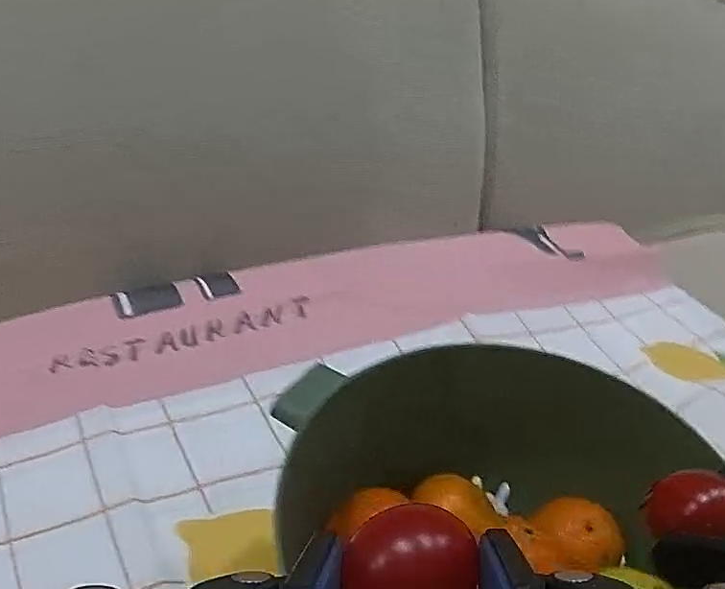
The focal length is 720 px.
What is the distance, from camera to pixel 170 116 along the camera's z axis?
0.466 metres

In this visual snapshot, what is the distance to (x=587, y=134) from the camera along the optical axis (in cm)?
62.8

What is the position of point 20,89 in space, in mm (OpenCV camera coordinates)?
(-222, -137, 417)

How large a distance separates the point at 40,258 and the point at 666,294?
0.477m

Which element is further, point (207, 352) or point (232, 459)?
point (207, 352)

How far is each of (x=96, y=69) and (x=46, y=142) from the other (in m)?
0.057

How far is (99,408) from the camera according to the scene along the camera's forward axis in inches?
14.44

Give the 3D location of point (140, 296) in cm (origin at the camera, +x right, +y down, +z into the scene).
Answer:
(-14.9, -0.1, 46.6)

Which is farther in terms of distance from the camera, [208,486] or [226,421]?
[226,421]

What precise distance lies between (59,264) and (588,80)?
0.470 meters

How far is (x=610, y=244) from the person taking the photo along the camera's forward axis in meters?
0.581

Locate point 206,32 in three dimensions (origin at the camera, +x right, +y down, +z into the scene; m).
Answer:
(-0.109, -0.183, 0.467)

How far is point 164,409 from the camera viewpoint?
375 millimetres

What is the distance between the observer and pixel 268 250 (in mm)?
521

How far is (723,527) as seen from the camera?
0.178 meters

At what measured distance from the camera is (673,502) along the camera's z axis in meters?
0.187

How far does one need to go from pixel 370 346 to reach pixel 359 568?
0.990ft

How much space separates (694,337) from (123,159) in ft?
1.413

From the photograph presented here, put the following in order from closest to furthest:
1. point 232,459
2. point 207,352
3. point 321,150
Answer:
point 232,459, point 207,352, point 321,150

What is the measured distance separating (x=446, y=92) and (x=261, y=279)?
21.4 centimetres

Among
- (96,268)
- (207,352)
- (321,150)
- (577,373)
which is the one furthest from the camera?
(321,150)

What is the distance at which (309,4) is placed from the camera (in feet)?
1.630

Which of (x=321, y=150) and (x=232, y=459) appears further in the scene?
(x=321, y=150)
